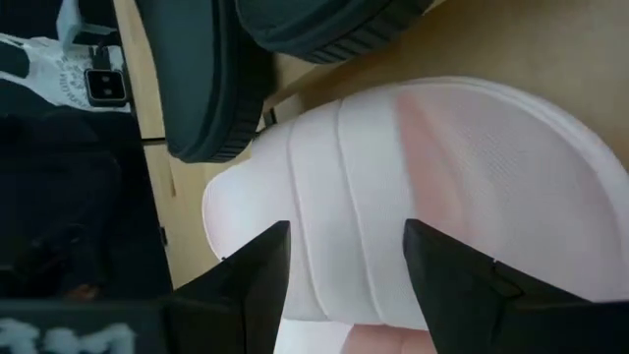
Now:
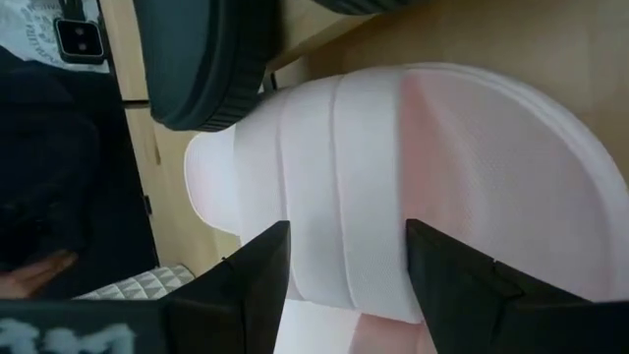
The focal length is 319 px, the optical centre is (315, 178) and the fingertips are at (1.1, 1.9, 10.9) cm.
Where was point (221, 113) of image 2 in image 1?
[227, 146]
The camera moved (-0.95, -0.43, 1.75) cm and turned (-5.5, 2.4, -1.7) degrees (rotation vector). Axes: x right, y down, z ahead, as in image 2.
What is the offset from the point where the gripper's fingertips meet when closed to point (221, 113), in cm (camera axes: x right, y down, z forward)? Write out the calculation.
In image 1: (227, 146)
Lens distortion: small
Corrected for the turn = (227, 146) rotated by (5.5, -2.4, 1.7) degrees = (212, 111)
Parallax in x = 212 - 221 = -9 px, too small to triangulate
Depth by eye ≈ 12.6 cm
Right of the camera = (x - centre x) × depth / focal length = (221 - 315) × 12.6 / 319 = -3.7 cm
Down from the camera = (y - centre y) × depth / focal length = (113 - 178) × 12.6 / 319 = -2.6 cm
From the fingertips = (right, down, depth) - fingertips = (-3.7, -2.6, 12.6) - (1.1, 1.9, 10.9) = (-4.8, -4.5, 1.7) cm
Is that point where the fingertips would close? no
